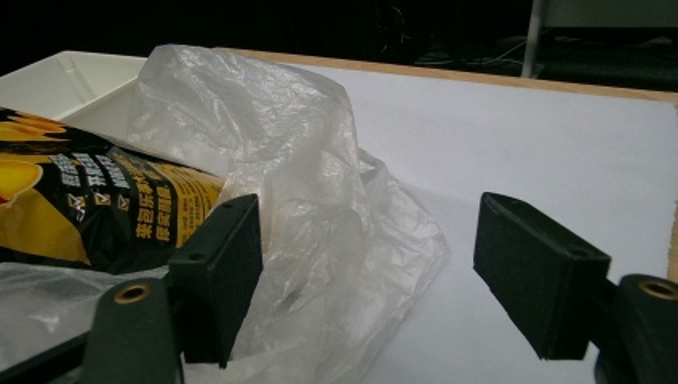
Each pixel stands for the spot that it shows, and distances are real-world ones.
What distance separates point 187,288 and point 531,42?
1.759 meters

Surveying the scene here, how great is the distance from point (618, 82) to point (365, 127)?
5.362 ft

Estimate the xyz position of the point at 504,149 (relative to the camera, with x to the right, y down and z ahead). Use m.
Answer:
(0.144, -0.037, 0.302)

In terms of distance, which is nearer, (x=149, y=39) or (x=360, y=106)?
(x=360, y=106)

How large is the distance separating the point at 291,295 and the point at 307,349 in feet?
0.108

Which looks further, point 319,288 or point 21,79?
point 21,79

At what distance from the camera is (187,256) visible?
0.067 metres

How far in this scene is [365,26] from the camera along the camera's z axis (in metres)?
1.608

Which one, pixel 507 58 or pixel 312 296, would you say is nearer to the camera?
pixel 312 296

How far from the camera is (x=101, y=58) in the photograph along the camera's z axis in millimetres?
478

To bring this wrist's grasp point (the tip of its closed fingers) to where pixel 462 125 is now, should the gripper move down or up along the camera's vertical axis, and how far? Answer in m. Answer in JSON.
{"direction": "up", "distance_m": 0.071}

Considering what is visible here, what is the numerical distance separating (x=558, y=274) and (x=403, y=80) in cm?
39.3

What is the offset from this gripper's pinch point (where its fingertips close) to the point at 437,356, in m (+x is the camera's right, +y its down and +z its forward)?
(0.045, 0.083, 0.076)

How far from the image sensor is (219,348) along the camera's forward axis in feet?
0.233

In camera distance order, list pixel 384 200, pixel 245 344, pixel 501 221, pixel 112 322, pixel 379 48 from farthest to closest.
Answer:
pixel 379 48 → pixel 384 200 → pixel 245 344 → pixel 501 221 → pixel 112 322

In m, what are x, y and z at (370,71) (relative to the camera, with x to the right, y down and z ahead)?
(0.043, -0.164, 0.472)

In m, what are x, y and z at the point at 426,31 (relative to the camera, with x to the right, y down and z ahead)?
(0.508, -0.931, 2.009)

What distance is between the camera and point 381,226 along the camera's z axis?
25.4 cm

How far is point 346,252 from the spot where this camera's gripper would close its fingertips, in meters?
0.122

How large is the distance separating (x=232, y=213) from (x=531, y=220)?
7.1 cm

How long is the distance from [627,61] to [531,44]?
49.1 centimetres

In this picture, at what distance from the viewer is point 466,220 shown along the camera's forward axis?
254mm

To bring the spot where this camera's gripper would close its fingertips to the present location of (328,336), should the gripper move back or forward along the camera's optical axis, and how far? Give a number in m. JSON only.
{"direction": "forward", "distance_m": 0.091}

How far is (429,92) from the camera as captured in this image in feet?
1.304

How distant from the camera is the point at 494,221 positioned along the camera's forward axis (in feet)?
0.298

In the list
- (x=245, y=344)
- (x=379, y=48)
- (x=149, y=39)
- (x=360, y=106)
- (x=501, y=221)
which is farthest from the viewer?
(x=379, y=48)

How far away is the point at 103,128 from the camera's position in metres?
0.362
